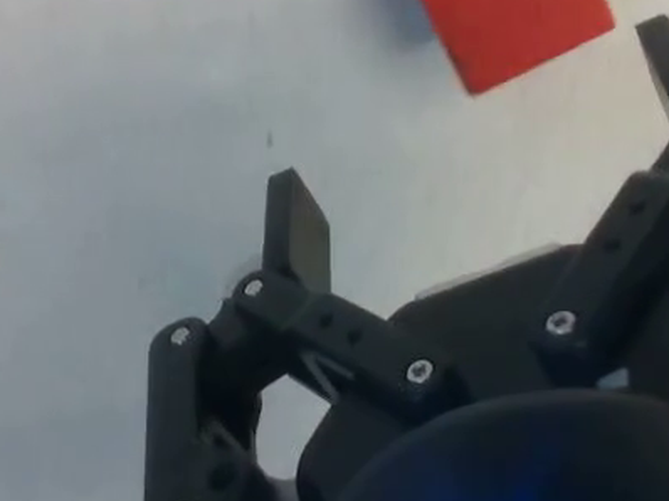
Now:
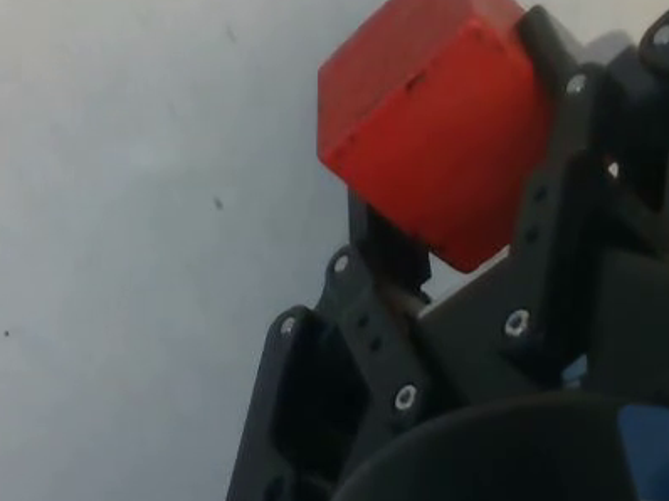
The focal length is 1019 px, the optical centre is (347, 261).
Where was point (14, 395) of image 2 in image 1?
out of view
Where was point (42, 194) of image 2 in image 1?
[82, 98]
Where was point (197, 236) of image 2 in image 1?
[238, 169]
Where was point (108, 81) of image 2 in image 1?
out of view
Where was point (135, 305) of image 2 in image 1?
[150, 230]
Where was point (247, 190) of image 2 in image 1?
[305, 132]
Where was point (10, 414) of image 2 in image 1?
out of view
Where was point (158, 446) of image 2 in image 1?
[131, 376]
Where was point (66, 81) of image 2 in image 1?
out of view
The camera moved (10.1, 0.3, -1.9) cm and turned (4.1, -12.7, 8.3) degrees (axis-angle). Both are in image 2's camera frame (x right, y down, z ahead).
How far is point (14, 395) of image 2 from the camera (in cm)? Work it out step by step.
Match in image 1: out of view, so can't triangulate
Depth by eye ≈ 45.2 cm
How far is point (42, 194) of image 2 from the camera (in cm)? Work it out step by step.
Match in image 1: (82, 98)
Lens distortion: small
With the camera's turn undone = (82, 98) rotated by (-4.1, 12.7, -8.3) degrees = (300, 199)
Disparity in x = 300 - 42 = 258 px
Pixels from centre = 300 - 347 = -47 px
Depth = (focal length × move right - pixels from centre × move ahead) / disparity = (1019 × 10.1 - (-47) × (-1.9)) / 258 = (10291.9 - 89.3) / 258 = 10202.6 / 258 = 39.5 cm
